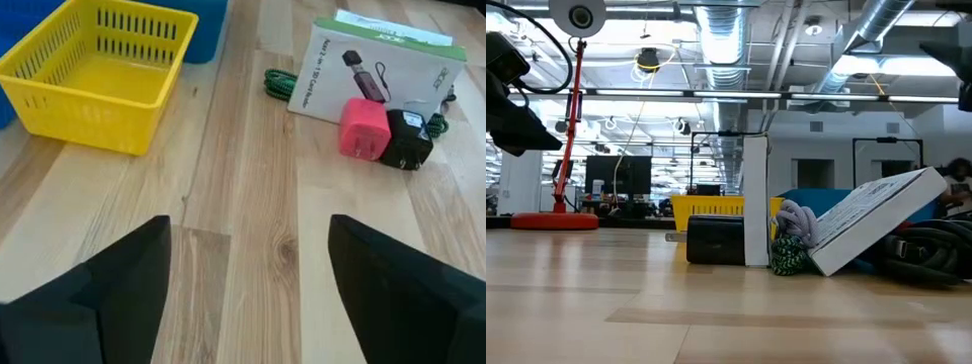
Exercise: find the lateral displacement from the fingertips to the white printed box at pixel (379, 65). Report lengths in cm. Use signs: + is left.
-11.6
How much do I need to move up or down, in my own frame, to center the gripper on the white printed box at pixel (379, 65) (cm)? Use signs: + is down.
-2.4
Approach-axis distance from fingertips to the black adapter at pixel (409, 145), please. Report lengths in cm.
18.8
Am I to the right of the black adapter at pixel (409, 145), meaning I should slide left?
no
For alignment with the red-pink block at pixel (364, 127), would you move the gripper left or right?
right
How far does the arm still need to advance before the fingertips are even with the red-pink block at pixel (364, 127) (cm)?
19.3
